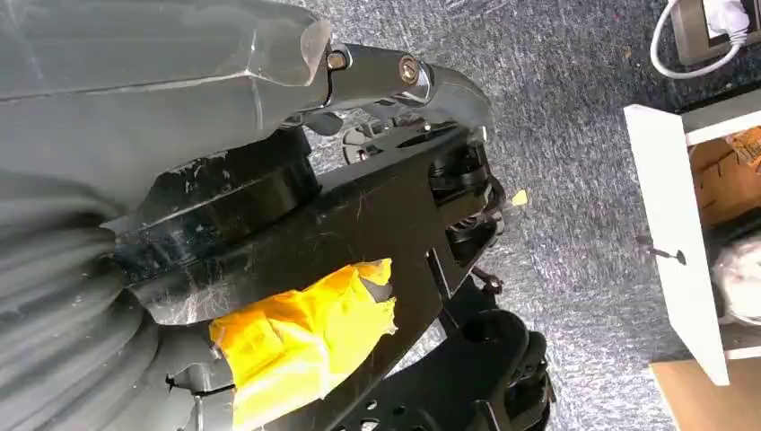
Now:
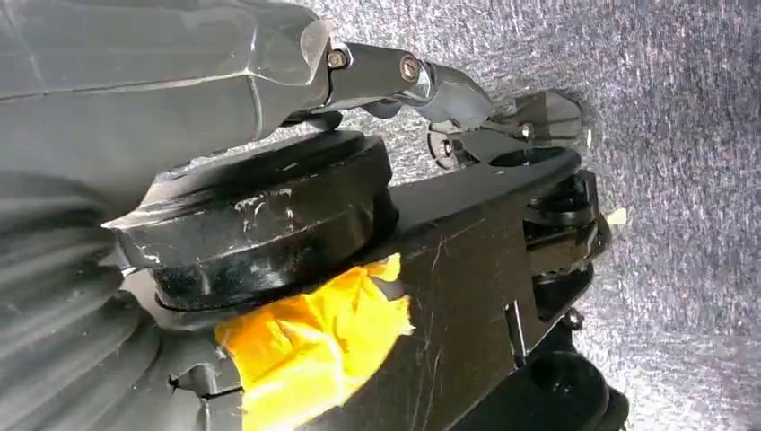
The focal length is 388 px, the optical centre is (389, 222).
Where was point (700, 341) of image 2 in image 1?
[602, 294]
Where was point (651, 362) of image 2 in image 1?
[570, 322]
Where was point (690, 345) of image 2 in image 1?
[596, 299]
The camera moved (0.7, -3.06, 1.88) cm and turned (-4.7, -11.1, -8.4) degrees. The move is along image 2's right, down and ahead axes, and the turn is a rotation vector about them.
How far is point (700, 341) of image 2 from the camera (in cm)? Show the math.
Same point in image 1: (602, 294)
Lens distortion: small
With the camera's turn undone = (602, 294) rotated by (4.7, 11.1, 8.4) degrees = (695, 309)
Disparity in y = 309 - 341 = -32 px
Pixels from centre = 309 - 222 = 87 px
Depth = (focal length * move down - pixels from centre * move ahead) / disparity = (388 * (-3.06) - 87 * 1.88) / (-32) = (-1187.28 - 163.56) / (-32) = -1350.84 / (-32) = 42.2 cm
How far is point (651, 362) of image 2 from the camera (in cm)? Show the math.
Same point in image 1: (570, 322)
Lens distortion: small
With the camera's turn undone = (570, 322) rotated by (4.7, 11.1, 8.4) degrees = (650, 331)
Disparity in y = 331 - 362 = -31 px
Pixels from centre = 331 - 222 = 109 px
Depth = (focal length * move down - pixels from centre * move ahead) / disparity = (388 * (-3.06) - 109 * 1.88) / (-31) = (-1187.28 - 204.92) / (-31) = -1392.2 / (-31) = 44.9 cm
